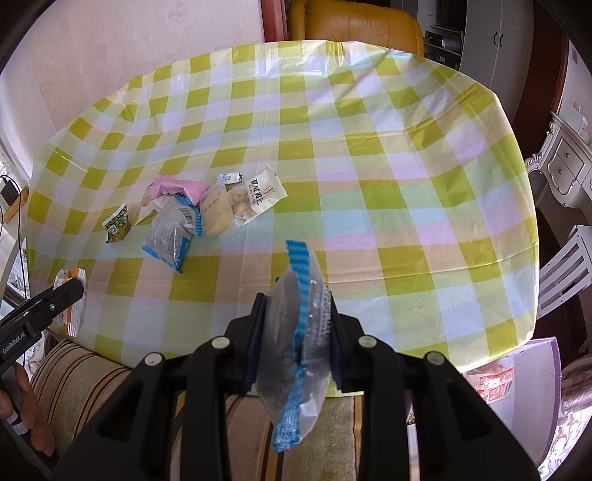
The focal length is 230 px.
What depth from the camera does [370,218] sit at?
258mm

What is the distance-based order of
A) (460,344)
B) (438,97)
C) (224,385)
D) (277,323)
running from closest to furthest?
(224,385) → (277,323) → (460,344) → (438,97)

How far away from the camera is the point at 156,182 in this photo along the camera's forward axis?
0.872ft

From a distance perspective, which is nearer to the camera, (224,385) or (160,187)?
(224,385)

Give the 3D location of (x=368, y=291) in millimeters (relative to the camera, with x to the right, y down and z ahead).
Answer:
(71, 46, 209)

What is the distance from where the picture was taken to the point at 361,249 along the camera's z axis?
0.236 m

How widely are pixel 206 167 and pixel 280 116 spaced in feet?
0.596

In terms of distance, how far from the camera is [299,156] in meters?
0.336

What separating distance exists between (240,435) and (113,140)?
618 millimetres

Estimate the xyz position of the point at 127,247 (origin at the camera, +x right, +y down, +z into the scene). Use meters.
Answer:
(-0.237, 0.005, 0.260)

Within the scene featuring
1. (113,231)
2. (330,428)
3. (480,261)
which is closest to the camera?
(330,428)

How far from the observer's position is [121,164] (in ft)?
1.242

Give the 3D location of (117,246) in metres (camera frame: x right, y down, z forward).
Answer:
(-0.262, 0.004, 0.263)

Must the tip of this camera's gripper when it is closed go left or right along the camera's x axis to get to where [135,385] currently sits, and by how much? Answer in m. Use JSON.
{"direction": "left", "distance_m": 0.052}

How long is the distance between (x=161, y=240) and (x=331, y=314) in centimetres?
21.2

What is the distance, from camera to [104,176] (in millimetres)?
356

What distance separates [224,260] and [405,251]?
19.9cm

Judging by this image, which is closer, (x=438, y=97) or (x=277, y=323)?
(x=277, y=323)

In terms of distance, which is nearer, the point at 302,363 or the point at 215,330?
the point at 302,363

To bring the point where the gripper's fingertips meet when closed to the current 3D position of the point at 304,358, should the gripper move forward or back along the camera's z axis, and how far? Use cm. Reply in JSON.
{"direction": "back", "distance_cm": 5.0}

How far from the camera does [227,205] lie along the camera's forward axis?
249 mm

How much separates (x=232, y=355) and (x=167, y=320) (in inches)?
6.82

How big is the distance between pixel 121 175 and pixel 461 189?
61.6 centimetres

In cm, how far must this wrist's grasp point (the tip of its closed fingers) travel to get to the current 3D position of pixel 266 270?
10.5

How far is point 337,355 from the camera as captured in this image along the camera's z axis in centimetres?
7.7

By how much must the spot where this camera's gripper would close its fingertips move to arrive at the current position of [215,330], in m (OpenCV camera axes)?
(-0.076, 0.046, 0.067)

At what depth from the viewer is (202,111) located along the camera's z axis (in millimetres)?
425
